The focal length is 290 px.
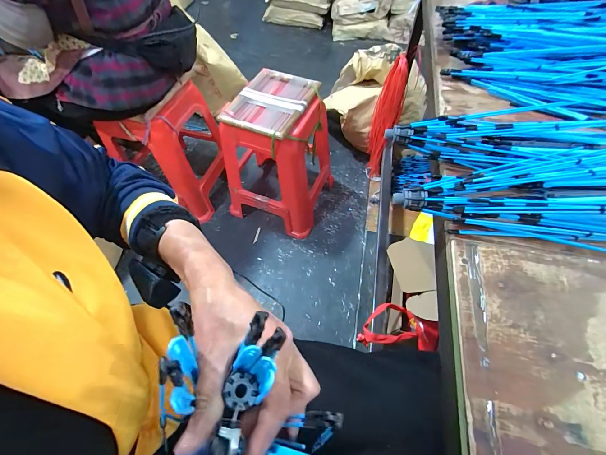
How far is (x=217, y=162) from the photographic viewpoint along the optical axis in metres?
1.280

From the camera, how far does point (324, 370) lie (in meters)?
0.365

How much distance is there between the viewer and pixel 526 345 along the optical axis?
0.897 ft

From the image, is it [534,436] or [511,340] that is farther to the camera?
[511,340]

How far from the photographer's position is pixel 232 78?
1.563 m

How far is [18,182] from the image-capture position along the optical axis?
0.181 metres

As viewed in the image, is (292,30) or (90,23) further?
(292,30)

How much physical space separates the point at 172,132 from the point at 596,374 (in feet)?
3.654

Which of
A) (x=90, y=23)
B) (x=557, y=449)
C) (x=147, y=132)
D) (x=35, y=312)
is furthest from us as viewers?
(x=147, y=132)

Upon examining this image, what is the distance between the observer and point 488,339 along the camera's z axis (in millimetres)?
277

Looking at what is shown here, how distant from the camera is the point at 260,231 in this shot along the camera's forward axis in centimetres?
127.9

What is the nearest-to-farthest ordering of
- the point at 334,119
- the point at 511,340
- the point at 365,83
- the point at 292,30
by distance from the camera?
the point at 511,340, the point at 365,83, the point at 334,119, the point at 292,30

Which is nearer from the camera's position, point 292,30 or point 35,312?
point 35,312

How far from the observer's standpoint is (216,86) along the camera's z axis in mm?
1562

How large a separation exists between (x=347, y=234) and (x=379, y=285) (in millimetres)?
343

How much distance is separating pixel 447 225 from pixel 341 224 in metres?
0.919

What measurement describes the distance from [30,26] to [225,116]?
45.4 centimetres

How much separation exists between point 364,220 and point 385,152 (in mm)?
316

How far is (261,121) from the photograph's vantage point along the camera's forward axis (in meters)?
0.928

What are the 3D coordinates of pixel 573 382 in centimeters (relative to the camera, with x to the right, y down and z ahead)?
(24.4, 13.9, 25.7)

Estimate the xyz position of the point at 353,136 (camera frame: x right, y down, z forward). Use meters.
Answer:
(0.249, -0.447, 1.412)

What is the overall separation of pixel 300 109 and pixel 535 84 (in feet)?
1.978

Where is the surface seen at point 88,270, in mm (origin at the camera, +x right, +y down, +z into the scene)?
(-157, 31, 209)
